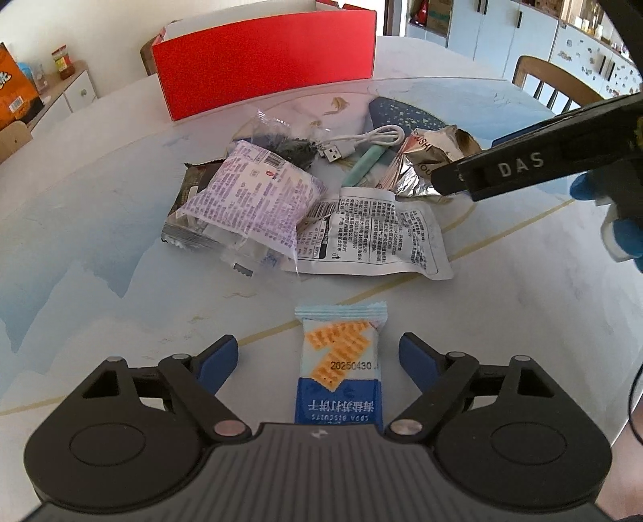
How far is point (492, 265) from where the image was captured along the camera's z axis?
192 mm

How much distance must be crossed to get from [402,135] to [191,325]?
229mm

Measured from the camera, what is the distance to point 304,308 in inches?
6.69

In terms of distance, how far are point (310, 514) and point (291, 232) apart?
144 millimetres

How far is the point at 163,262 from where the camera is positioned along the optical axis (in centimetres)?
19.7

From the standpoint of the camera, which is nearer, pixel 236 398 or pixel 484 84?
pixel 236 398

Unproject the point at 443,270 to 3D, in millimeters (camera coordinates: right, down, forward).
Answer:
(80, 1, 183)

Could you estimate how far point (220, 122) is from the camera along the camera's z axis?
0.302m

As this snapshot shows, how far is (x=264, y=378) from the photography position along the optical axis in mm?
155

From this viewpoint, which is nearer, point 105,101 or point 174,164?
point 174,164

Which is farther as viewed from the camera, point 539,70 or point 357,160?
point 539,70

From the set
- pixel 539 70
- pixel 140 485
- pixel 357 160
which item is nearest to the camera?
pixel 140 485

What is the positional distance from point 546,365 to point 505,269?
0.250 ft

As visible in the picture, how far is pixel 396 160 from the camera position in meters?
0.217

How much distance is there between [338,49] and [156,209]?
0.295 metres

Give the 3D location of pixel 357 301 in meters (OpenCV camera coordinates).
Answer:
(0.023, 0.019, 0.179)

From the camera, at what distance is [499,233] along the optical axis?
20.8 cm

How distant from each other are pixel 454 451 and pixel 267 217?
142mm

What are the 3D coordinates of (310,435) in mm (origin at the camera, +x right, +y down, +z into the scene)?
(-2, 36, 59)

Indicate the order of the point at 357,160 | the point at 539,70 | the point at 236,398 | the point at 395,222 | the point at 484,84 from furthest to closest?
the point at 539,70 → the point at 484,84 → the point at 357,160 → the point at 395,222 → the point at 236,398

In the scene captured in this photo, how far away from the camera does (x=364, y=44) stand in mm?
315

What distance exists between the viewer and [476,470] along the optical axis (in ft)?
0.140

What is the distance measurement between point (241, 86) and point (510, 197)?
1.067ft
